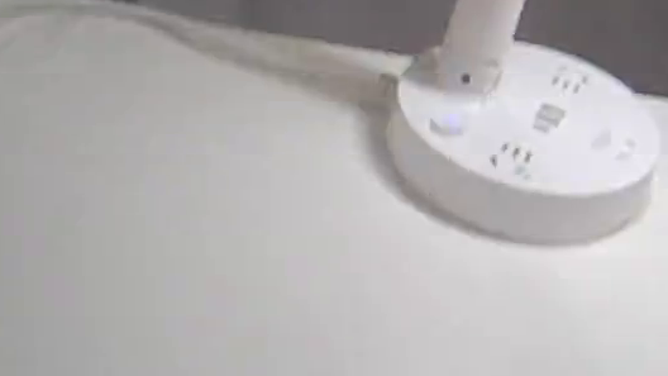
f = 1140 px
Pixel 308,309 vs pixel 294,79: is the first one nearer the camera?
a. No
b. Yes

b

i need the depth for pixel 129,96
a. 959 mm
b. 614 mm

b

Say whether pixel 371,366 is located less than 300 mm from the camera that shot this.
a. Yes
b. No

b

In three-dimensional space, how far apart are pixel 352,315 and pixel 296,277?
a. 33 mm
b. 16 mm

a

